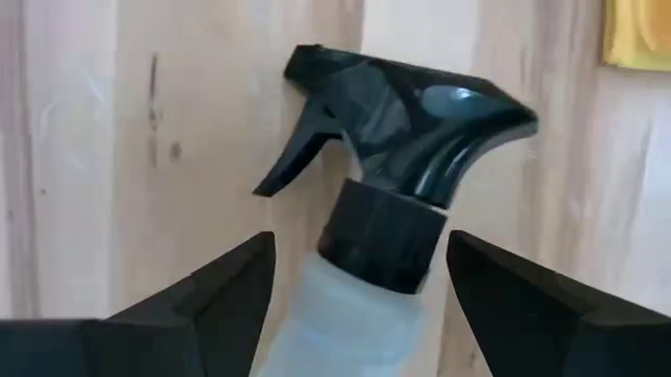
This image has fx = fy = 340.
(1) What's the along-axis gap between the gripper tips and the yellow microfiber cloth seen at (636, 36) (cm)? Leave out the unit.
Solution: 5.7
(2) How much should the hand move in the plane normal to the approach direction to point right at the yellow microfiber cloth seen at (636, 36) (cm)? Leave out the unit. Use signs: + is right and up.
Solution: [+11.4, +6.7]
